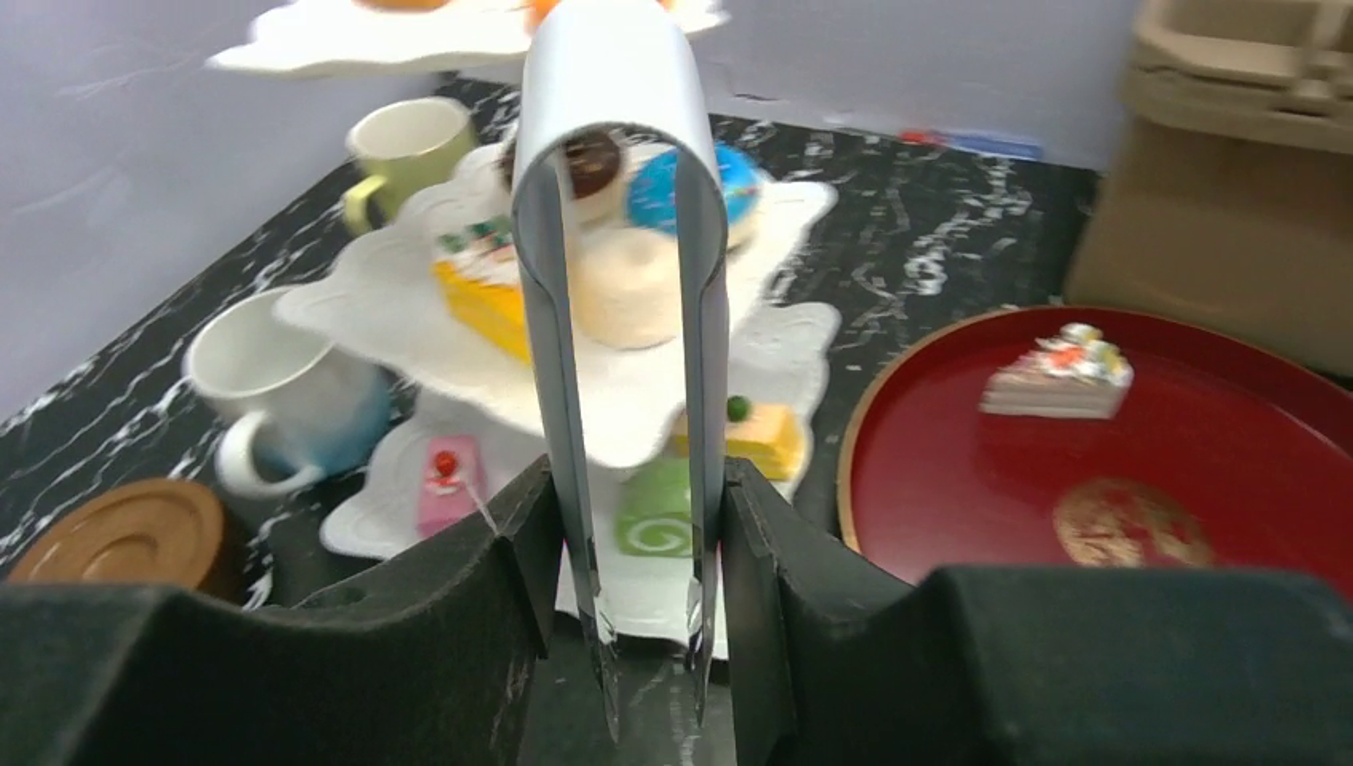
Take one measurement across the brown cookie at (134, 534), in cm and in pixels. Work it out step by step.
Physical size ≈ 10.6 cm
Edge pixels: (52, 527), (242, 545)
Size in the image = √((242 - 52)² + (545 - 527)²) = 191 px
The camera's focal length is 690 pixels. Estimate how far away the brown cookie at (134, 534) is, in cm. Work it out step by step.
Distance from the camera = focal length · physical size / size in the image = 690 · 10.6 / 191 = 38.3 cm
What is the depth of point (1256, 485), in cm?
37.0
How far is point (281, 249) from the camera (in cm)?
59.4
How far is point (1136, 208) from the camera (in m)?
0.389
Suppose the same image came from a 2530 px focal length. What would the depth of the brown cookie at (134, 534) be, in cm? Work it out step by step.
Distance from the camera = focal length · physical size / size in the image = 2530 · 10.6 / 191 = 140.4 cm
